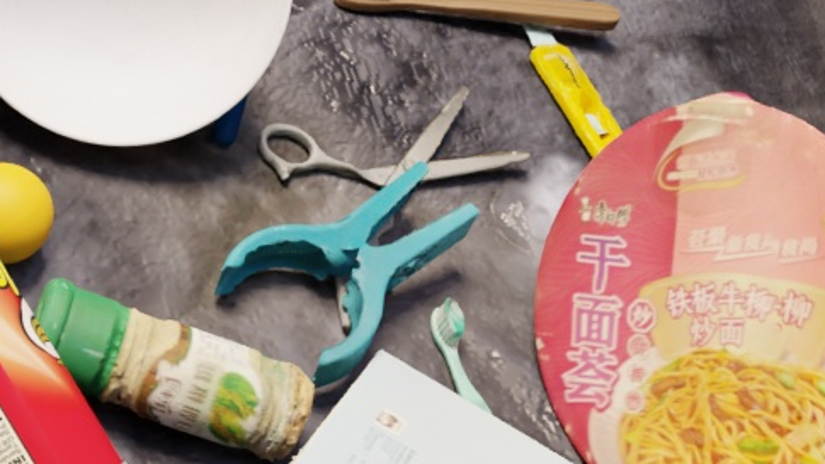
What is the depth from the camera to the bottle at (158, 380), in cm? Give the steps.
Opposite edges: (37, 324), (307, 422)
True span across the line of sight ≈ 11.2 cm
Apparent span = √((307 − 37)² + (422 − 324)²) = 287 px
Focal length ≈ 1560 px
Depth = focal length × true span / apparent span = 1560 × 11.2 / 287 = 60.9 cm
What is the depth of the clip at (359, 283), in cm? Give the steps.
Opposite edges: (474, 205), (316, 388)
True span across the line of sight ≈ 10.3 cm
Apparent span = √((474 − 316)² + (388 − 205)²) = 242 px
Depth = focal length × true span / apparent span = 1560 × 10.3 / 242 = 66.4 cm
